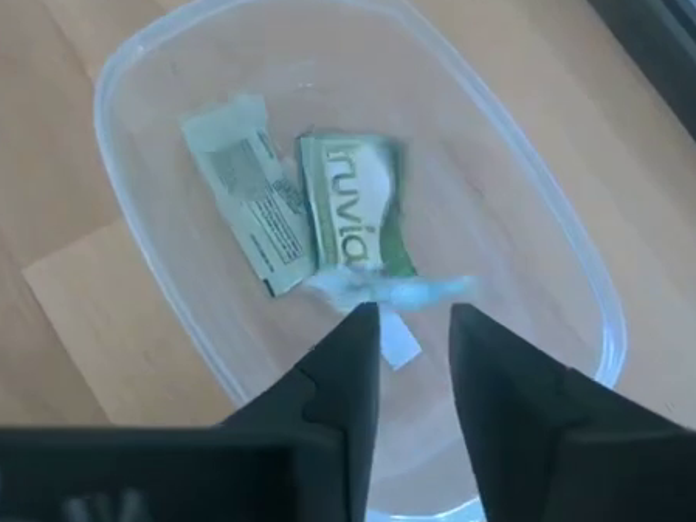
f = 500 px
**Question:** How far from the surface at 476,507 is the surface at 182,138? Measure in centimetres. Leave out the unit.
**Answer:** 14.6

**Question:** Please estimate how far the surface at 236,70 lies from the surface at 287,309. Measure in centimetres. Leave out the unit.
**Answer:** 7.9

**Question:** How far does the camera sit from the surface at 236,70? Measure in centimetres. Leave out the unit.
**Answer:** 16.5

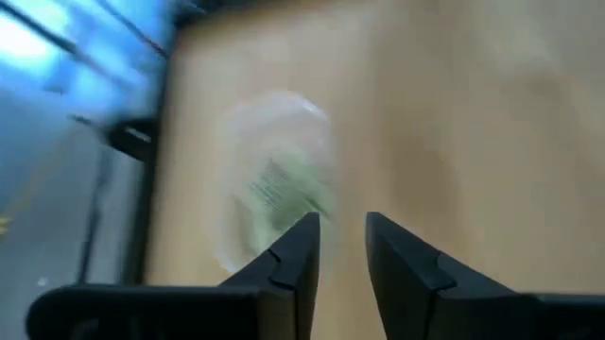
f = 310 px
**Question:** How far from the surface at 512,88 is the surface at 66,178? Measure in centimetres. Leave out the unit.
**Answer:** 199.9

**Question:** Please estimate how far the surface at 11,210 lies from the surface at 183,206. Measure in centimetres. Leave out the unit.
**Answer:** 204.0

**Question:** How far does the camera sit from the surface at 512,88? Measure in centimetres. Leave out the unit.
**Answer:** 24.4

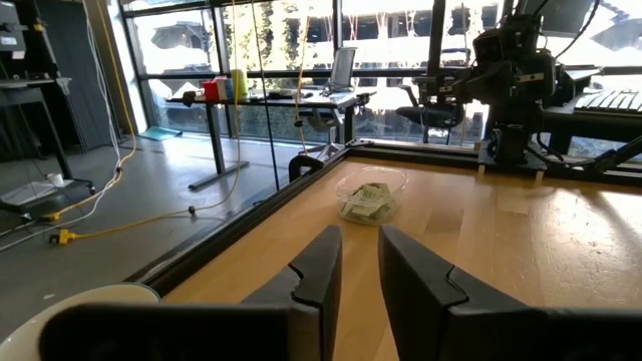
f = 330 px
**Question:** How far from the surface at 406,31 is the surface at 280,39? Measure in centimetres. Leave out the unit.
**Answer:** 125.1

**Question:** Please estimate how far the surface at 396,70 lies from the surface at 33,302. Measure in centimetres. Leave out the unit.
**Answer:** 292.4

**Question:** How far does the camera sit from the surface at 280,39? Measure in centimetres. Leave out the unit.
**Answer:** 326.1

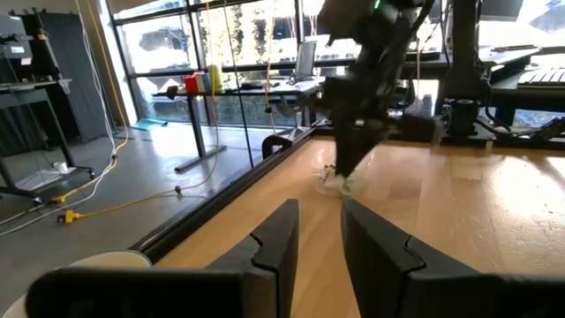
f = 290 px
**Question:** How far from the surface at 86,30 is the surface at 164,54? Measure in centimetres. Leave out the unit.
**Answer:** 96.8

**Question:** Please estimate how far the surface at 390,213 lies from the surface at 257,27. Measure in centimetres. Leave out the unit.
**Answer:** 322.5

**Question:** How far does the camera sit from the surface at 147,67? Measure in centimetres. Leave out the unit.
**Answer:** 398.5

